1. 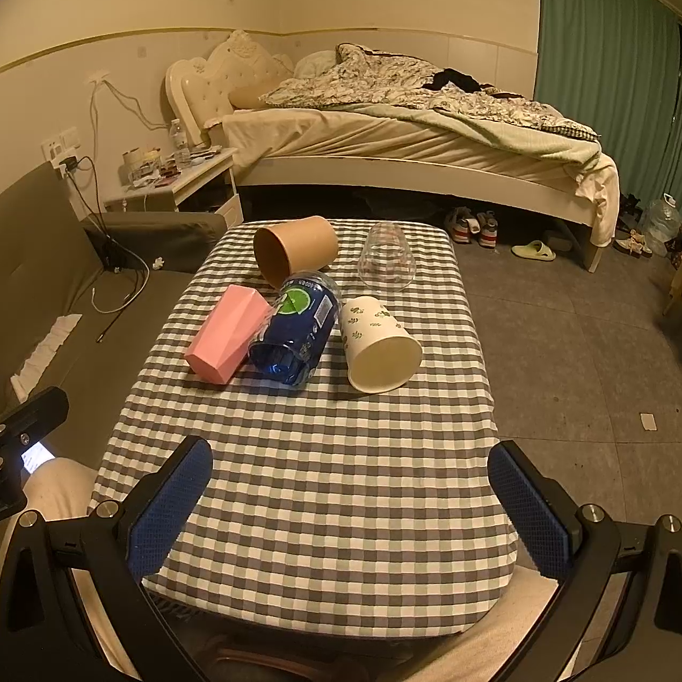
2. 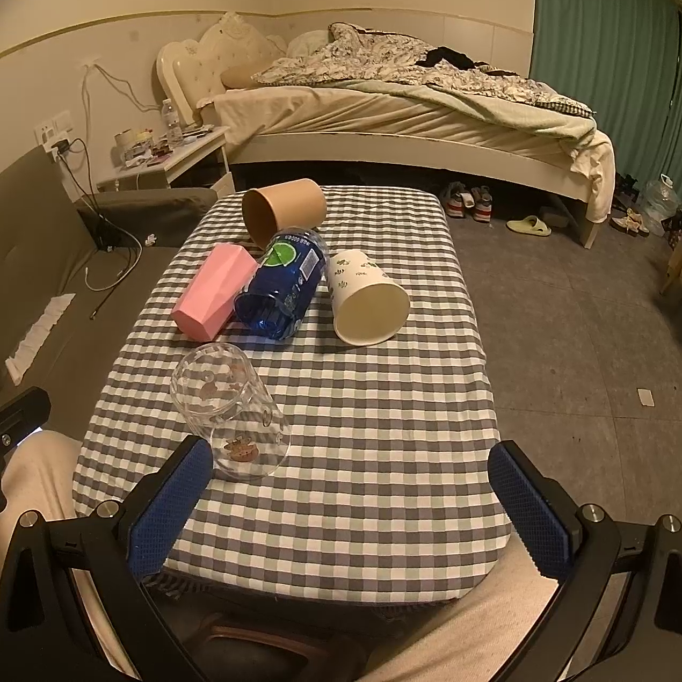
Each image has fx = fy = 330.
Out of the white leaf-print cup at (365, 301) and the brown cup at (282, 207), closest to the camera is the white leaf-print cup.
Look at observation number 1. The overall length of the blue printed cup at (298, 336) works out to 12.2 cm.
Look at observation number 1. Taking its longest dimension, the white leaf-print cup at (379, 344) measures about 9.5 cm.
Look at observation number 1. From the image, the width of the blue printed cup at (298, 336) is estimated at 6.0 cm.
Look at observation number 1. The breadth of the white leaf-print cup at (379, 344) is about 6.4 cm.
